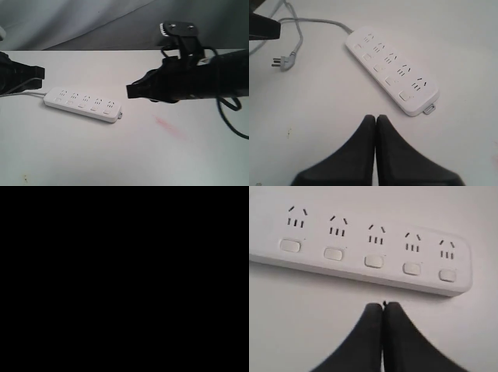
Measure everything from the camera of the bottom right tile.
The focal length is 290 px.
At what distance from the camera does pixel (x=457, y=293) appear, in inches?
12 in

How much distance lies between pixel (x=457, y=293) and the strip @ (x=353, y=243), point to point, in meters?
0.12 m

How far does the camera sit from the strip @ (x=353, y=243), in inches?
12 in

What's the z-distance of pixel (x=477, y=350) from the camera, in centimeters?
33 cm

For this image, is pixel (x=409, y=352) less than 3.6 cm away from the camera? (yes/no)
No

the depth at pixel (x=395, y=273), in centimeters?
30 cm

